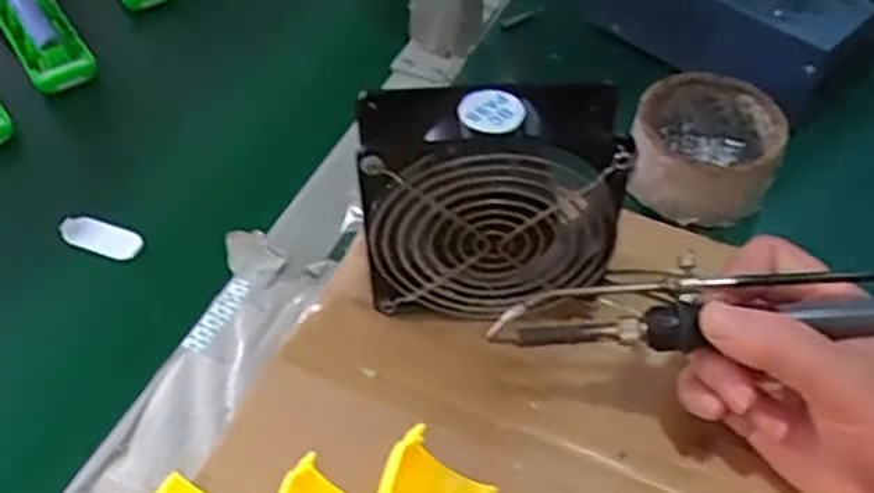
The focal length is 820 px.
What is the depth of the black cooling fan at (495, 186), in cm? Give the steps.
Endpoints: (357, 169), (630, 169)
True size ≈ 13.4 cm
Size in the image = 630 - 357 = 273 px
Distance from the camera = focal length · true size / size in the image = 820 · 13.4 / 273 = 40.2 cm
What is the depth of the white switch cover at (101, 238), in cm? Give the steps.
Endpoints: (59, 223), (141, 251)
True size ≈ 5.1 cm
Size in the image = √((141 - 59)² + (251 - 223)²) = 87 px
Distance from the camera = focal length · true size / size in the image = 820 · 5.1 / 87 = 48.1 cm
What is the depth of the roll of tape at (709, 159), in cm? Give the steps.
Endpoints: (630, 130), (789, 130)
True size ≈ 9.5 cm
Size in the image = 789 - 630 = 159 px
Distance from the camera = focal length · true size / size in the image = 820 · 9.5 / 159 = 49.0 cm
